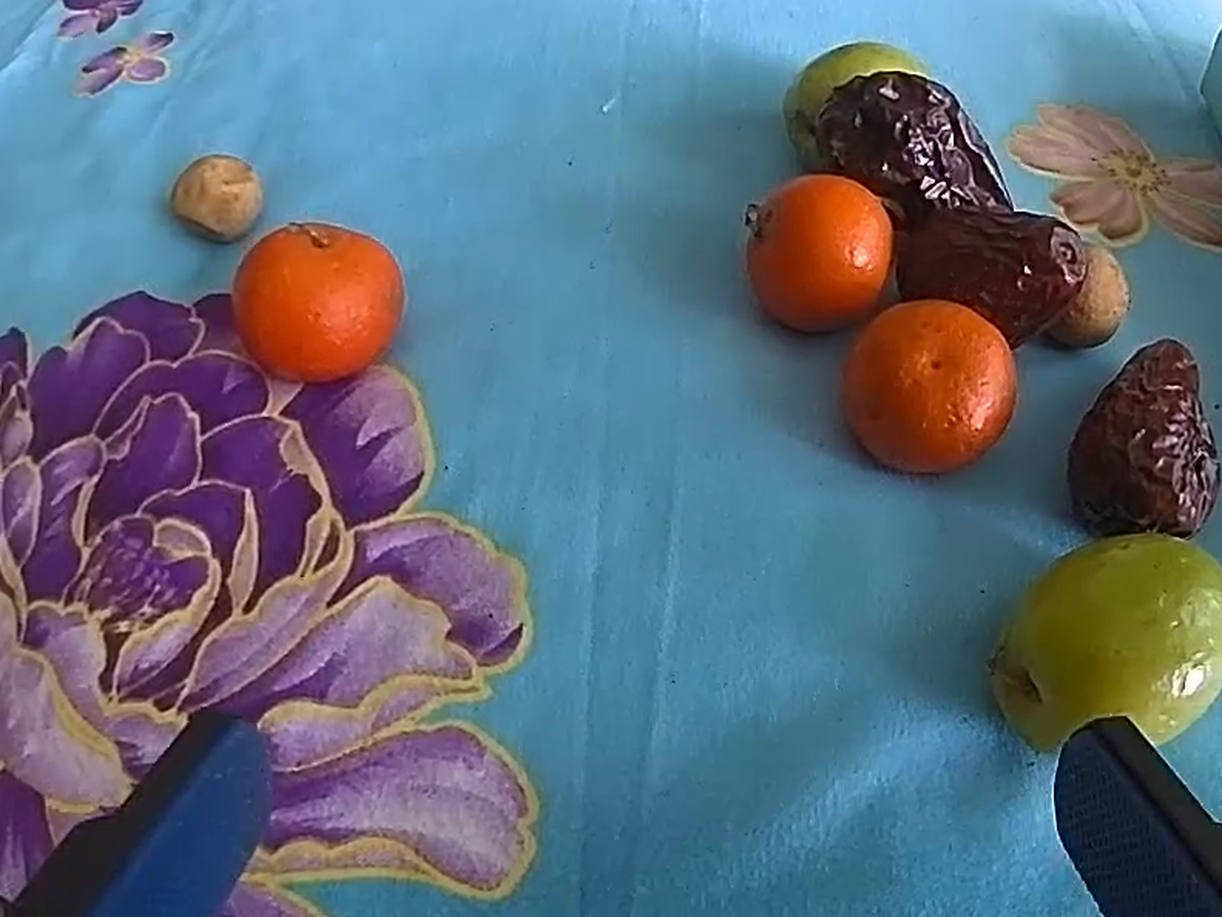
the large orange at column 926, row 372 breadth: 0.036 m
the smooth round green fruit at column 1131, row 630 distance to camera: 0.140 m
nearer item, the large orange at column 926, row 372 vs the tan round fruit at column 215, row 198: the large orange
